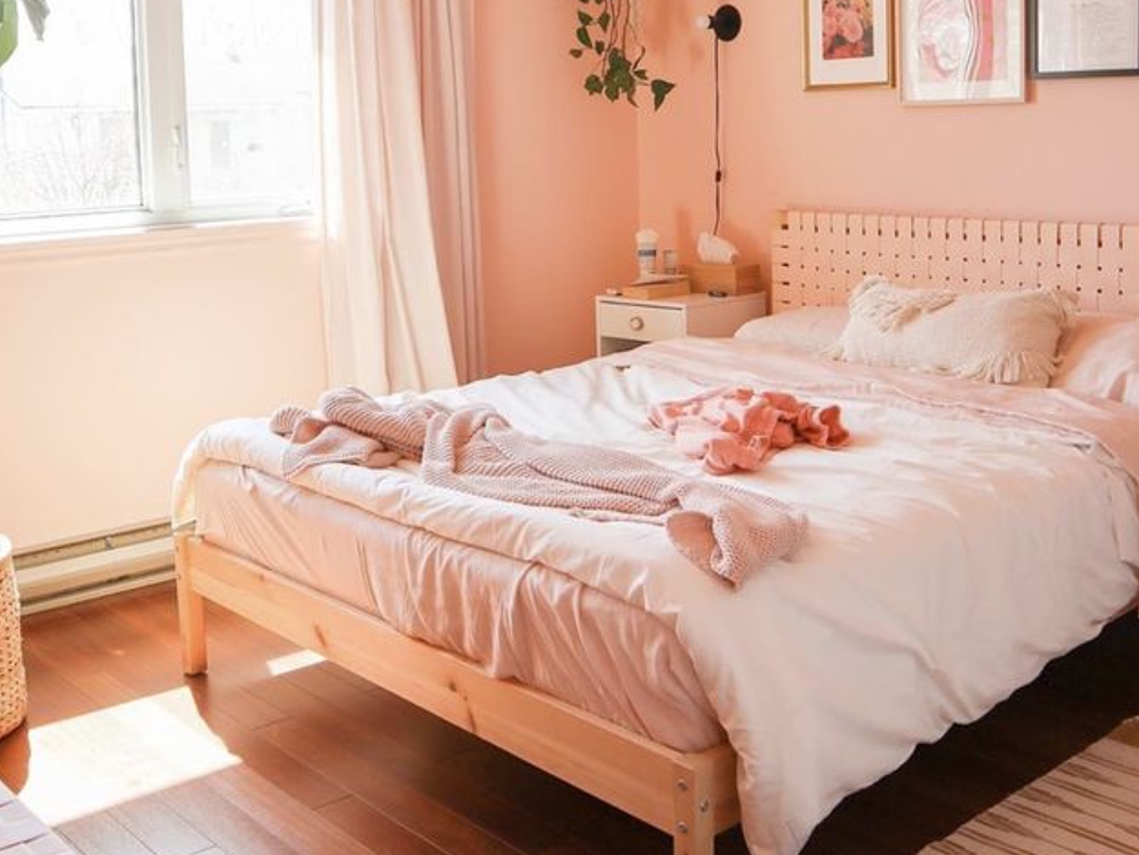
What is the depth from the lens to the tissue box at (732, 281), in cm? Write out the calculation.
Edge pixels: (690, 279), (763, 280)
Real size across the view ≈ 26.1 cm
Apparent size = √((763 - 690)² + (280 - 279)²) = 73 px
Focal length ≈ 1400 px
Distance from the camera = focal length · real size / apparent size = 1400 · 26.1 / 73 = 500.5 cm
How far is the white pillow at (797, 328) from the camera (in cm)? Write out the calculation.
Edge pixels: (737, 331), (843, 331)
Real size across the view ≈ 32.6 cm
Apparent size = 843 - 737 = 106 px
Distance from the camera = focal length · real size / apparent size = 1400 · 32.6 / 106 = 430.6 cm
